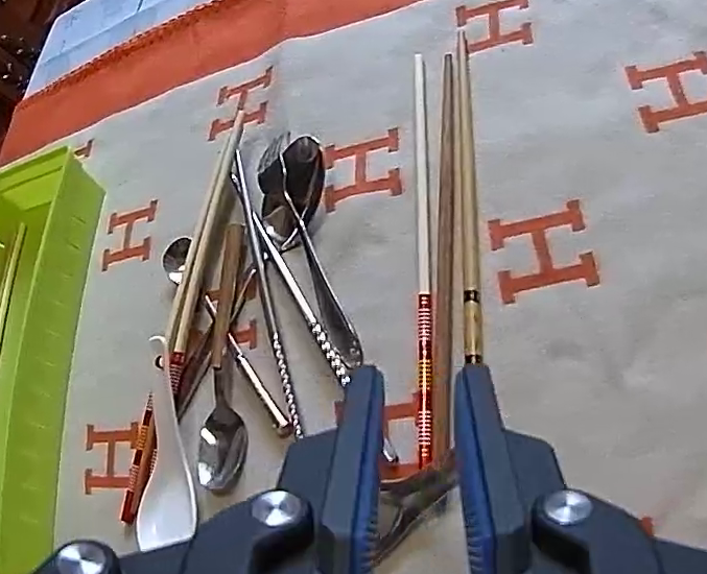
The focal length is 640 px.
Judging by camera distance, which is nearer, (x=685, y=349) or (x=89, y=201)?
(x=685, y=349)

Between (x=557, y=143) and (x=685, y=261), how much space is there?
0.090 m

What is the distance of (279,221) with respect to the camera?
347mm

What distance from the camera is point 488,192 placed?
30.8 centimetres

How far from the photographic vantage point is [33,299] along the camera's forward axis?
1.211ft

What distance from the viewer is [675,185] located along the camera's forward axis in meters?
0.265

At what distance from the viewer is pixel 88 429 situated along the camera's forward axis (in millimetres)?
369

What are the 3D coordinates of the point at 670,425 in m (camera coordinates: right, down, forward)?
(0.126, 0.059, 0.232)

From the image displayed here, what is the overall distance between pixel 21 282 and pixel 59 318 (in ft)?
0.307

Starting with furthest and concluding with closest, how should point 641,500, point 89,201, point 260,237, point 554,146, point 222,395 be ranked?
1. point 89,201
2. point 260,237
3. point 222,395
4. point 554,146
5. point 641,500

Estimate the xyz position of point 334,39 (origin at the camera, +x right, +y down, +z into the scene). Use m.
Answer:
(-0.014, -0.161, 0.396)

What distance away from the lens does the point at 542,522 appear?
0.255 feet

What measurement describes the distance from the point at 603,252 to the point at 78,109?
448mm

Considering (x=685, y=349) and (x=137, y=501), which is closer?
(x=685, y=349)

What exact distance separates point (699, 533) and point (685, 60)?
232mm

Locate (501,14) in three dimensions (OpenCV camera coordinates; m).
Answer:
(0.086, -0.161, 0.346)

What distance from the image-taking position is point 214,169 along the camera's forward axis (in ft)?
1.275

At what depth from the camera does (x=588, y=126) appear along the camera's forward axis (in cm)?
29.6

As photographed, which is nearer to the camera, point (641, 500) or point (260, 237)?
point (641, 500)

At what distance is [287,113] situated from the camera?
1.277 feet

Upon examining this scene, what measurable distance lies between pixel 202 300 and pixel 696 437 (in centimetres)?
26.5

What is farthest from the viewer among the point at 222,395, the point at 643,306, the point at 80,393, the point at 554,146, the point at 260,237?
the point at 80,393

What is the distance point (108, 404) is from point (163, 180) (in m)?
0.154
